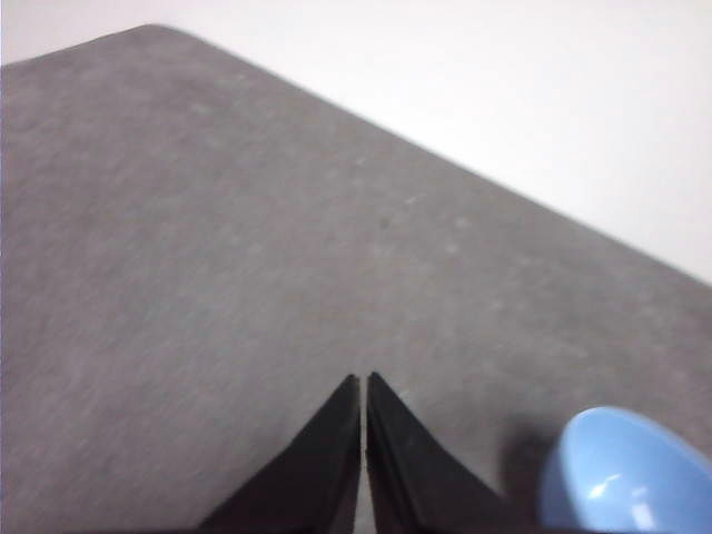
What's the depth to pixel <454, 294>?
[1] 191.2 centimeters
[2] 71.5 centimeters
[3] 43.7 centimeters
[4] 116.9 centimeters
[3] 43.7 centimeters
Is pixel <137, 395> in excess of 60 centimeters from the lens?
[1] No
[2] Yes
[1] No
depth of pixel <309, 104>
[1] 25.2 centimeters
[2] 65.6 centimeters
[3] 40.7 centimeters
[2] 65.6 centimeters
How far from pixel <454, 294> is pixel <309, 104>?
[1] 35.4 centimeters
[2] 76.4 centimeters
[3] 355.3 centimeters
[4] 164.7 centimeters
[1] 35.4 centimeters
Estimate how far from the lens pixel <347, 472> is.
[1] 29.7 centimeters
[2] 9.6 centimeters
[3] 16.9 centimeters
[2] 9.6 centimeters
How far does the camera sit from pixel <630, 157>?
[1] 120.4 centimeters
[2] 70.9 centimeters
[2] 70.9 centimeters
